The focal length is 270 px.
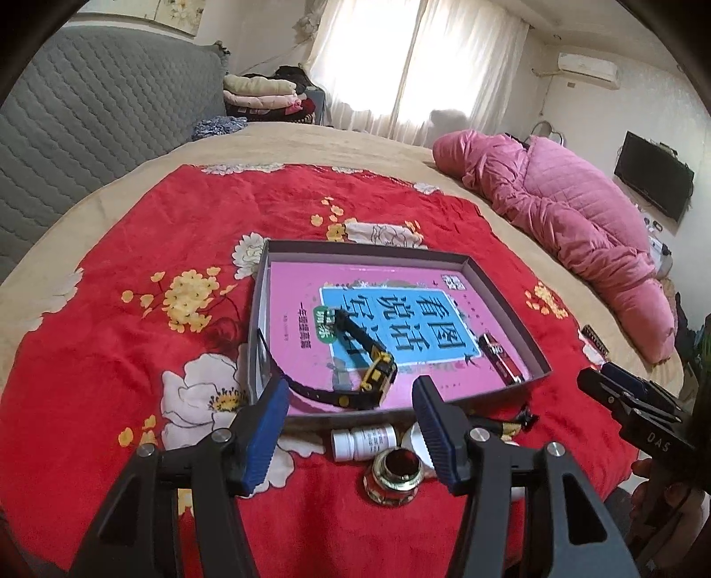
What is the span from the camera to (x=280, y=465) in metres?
0.17

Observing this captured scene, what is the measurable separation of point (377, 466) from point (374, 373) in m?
0.07

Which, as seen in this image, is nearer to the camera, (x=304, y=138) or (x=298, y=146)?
(x=298, y=146)

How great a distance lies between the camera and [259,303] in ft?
0.85

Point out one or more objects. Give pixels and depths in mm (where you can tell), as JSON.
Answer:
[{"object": "red lighter", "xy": [500, 356], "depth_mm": 274}, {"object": "white pill bottle", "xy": [362, 441], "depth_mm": 182}, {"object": "pink quilt", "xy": [578, 214], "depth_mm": 609}, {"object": "shallow grey box", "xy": [502, 303], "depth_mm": 329}, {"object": "small glass jar", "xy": [396, 478]}, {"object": "grey padded headboard", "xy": [89, 125]}]

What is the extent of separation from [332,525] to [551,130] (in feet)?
12.47

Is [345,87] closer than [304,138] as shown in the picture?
No

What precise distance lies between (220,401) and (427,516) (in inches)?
7.16

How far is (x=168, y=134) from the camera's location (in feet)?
2.41

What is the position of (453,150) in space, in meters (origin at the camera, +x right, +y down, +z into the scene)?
(0.426, -0.678, 0.953)

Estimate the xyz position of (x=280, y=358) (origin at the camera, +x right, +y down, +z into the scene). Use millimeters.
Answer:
(-64, 42, 234)

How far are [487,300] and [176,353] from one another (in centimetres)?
38.3

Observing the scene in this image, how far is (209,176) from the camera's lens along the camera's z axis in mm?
512

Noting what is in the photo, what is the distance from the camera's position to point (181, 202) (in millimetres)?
410

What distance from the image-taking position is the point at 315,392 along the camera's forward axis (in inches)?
7.74

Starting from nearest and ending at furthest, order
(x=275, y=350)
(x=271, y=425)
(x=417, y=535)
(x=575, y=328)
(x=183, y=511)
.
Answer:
(x=271, y=425), (x=183, y=511), (x=417, y=535), (x=275, y=350), (x=575, y=328)

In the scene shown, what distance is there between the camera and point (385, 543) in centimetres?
13.6

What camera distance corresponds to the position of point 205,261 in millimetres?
306
